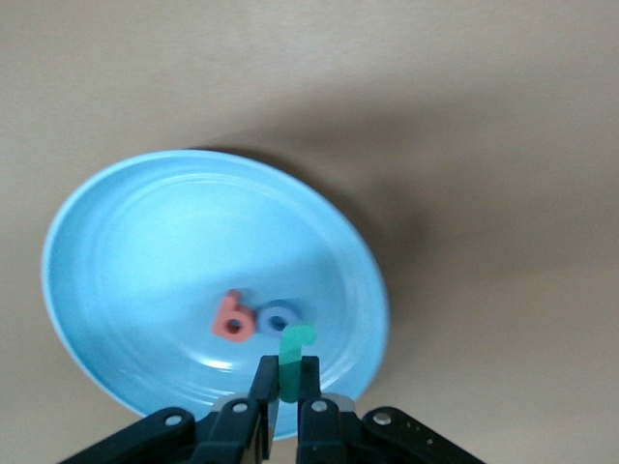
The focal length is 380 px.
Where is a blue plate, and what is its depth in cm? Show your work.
Position in the image: (170, 229)
Endpoints: (46, 302), (374, 260)
Apparent span = √((374 − 46)² + (302 − 260)²) = 331 px
Physical span ≈ 19.1 cm
Depth = focal length × physical span ÷ apparent span = 380 × 19.1 ÷ 331 = 21.9 cm
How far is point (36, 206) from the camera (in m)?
0.223
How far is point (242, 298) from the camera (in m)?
0.229
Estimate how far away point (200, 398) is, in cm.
25.8
